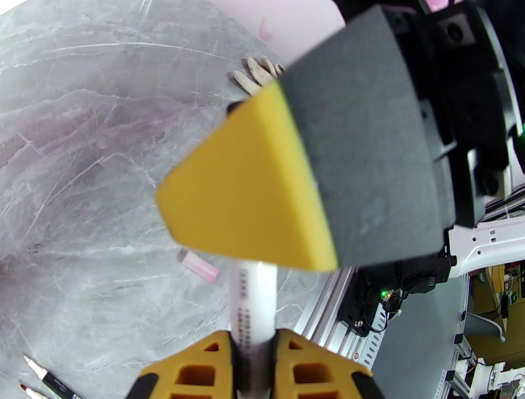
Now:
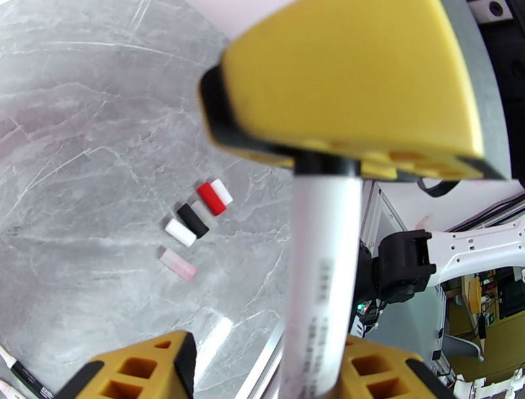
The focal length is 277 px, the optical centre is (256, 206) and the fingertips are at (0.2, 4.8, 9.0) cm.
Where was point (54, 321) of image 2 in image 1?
[81, 331]
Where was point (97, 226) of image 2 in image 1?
[117, 235]
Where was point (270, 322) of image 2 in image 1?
[293, 316]
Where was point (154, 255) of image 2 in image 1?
[176, 259]
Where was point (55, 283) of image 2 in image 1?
[80, 295]
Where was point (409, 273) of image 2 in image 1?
[430, 266]
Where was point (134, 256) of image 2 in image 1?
[156, 262]
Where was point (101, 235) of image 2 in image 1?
[121, 244]
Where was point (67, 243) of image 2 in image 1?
[89, 255]
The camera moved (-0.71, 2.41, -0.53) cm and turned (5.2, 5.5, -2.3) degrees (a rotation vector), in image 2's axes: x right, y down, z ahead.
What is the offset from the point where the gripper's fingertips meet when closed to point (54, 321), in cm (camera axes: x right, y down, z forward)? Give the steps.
Match in image 1: (81, 331)
Lens distortion: small
With the camera's turn undone = (81, 331) rotated by (-5.2, -5.5, 2.3) degrees = (25, 365)
Shift in y = 365 - 321 = 44 px
Pixels from centre = 365 - 206 = 159 px
Depth = (focal length × move down - pixels from centre × move ahead) / shift = (277 × 2.41 - 159 × (-0.53)) / 44 = (667.57 - (-84.27)) / 44 = 751.84 / 44 = 17.1 cm
Right of the camera ≈ -17.7 cm
Down from the camera ≈ 10.0 cm
Offset = (right, down, depth) - fingertips = (-17.7, 10.0, 17.1) - (0.2, 4.8, 9.0) = (-17.9, 5.2, 8.1) cm
Between the fingers? no
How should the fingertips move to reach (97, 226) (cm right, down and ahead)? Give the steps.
Match in image 1: (117, 235)
Lens distortion: small
With the camera's turn undone = (117, 235) rotated by (-5.2, -5.5, 2.3) degrees = (78, 257)
Shift in y = 257 - 226 = 31 px
Pixels from centre = 257 - 206 = 51 px
Depth = (focal length × move down - pixels from centre × move ahead) / shift = (277 × 2.41 - 51 × (-0.53)) / 31 = (667.57 - (-27.03)) / 31 = 694.6 / 31 = 22.4 cm
Right of the camera ≈ -14.8 cm
Down from the camera ≈ 1.9 cm
Offset = (right, down, depth) - fingertips = (-14.8, 1.9, 22.4) - (0.2, 4.8, 9.0) = (-15.0, -2.9, 13.4) cm
Between the fingers? no
